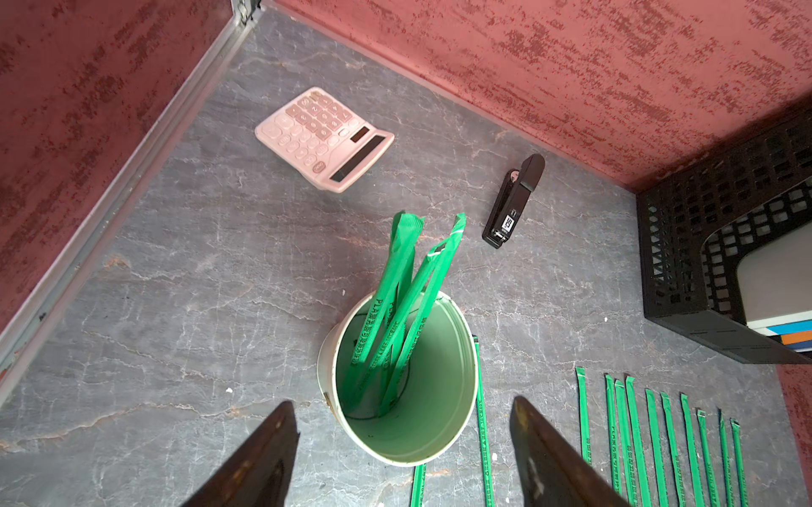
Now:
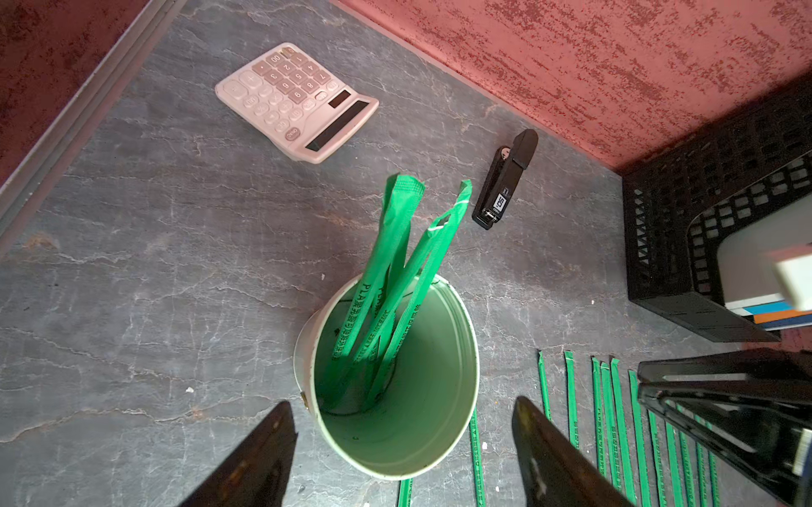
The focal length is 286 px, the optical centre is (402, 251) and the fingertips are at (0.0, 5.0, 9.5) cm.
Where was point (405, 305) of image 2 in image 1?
[413, 318]
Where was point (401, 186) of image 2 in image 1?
[405, 222]
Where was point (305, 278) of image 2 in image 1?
[328, 293]
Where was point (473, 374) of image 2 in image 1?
[473, 380]
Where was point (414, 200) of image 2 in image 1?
[415, 233]
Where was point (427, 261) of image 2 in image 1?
[430, 280]
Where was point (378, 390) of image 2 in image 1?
[393, 396]
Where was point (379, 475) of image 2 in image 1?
[388, 463]
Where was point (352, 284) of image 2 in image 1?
[367, 299]
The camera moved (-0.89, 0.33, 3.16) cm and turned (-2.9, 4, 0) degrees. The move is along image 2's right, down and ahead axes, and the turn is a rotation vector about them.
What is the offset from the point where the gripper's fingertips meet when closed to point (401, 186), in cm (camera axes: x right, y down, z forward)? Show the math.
In image 1: (405, 222)
Lens distortion: small
Without the rotation = (405, 222) rotated by (2.9, -4, 0) degrees = (385, 207)
Disparity in y = 207 − 186 = 21 px
Pixels from centre = 207 − 251 = -44 px
Depth = (focal length × move down − pixels from centre × move ahead) ÷ disparity = (286 × 0.33 − (-44) × 3.16) ÷ 21 = (94.38 − (-139.04)) ÷ 21 = 233.42 ÷ 21 = 11.1 cm
Right of the camera = (x − centre x) × depth ÷ focal length = (401 − 402) × 11.1 ÷ 286 = 0.0 cm
Down from the camera = (y − centre y) × depth ÷ focal length = (186 − 251) × 11.1 ÷ 286 = -2.5 cm
Offset = (right, down, depth) − fingertips = (0.0, -2.5, 11.1) − (0.0, 5.0, 9.5) = (0.0, -7.5, 1.6) cm
Between the fingers? no
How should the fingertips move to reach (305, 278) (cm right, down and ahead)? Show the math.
In image 1: (328, 293)
Lens distortion: small
Without the rotation = (328, 293) rotated by (2.9, -4, 0) degrees = (307, 279)
Disparity in x = 307 − 305 = 2 px, too small to triangulate
Depth by eye ≈ 30.2 cm
Right of the camera ≈ -10.3 cm
Down from the camera ≈ 2.7 cm
Offset = (right, down, depth) − fingertips = (-10.3, 2.7, 30.2) − (0.0, 5.0, 9.5) = (-10.3, -2.3, 20.7) cm
Between the fingers? no
